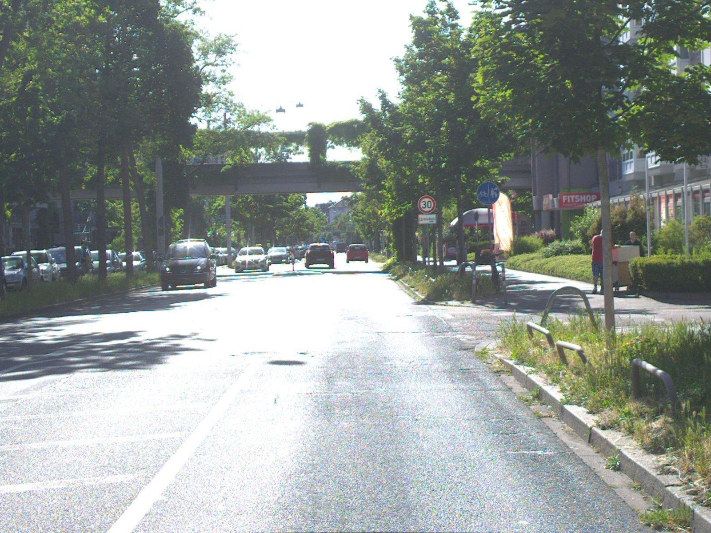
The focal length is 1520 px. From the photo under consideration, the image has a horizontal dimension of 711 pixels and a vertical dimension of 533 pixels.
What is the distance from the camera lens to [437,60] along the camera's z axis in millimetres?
46663

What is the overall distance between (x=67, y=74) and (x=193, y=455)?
1502 inches

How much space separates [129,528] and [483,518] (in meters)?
1.99

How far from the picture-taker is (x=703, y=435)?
373 inches

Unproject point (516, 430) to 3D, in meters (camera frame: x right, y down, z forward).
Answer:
(1.31, 1.32, 12.37)

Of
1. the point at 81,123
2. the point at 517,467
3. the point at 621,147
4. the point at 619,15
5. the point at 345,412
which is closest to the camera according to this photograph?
the point at 517,467

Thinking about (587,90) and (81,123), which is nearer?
(587,90)

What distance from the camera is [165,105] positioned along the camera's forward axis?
55.4 meters

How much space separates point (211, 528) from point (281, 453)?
114 inches

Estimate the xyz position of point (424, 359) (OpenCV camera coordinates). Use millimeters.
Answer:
(876, 1179, 19446)

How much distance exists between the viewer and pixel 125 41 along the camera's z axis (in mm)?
50789

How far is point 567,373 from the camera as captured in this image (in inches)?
598

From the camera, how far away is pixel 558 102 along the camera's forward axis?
16280 millimetres

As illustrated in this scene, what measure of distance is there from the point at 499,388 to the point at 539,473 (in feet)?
18.1

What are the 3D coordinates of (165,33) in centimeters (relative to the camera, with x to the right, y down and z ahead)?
(-699, -853, 5603)

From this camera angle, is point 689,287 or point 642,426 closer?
point 642,426

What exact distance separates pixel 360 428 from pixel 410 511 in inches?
149

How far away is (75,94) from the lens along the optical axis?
49629mm

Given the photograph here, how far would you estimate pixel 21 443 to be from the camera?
11.6 metres

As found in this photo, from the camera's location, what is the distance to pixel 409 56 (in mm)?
46796

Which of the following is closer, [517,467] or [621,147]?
[517,467]

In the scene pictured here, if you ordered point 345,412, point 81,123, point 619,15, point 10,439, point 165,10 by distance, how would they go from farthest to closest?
point 165,10 → point 81,123 → point 619,15 → point 345,412 → point 10,439

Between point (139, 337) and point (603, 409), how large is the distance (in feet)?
43.8
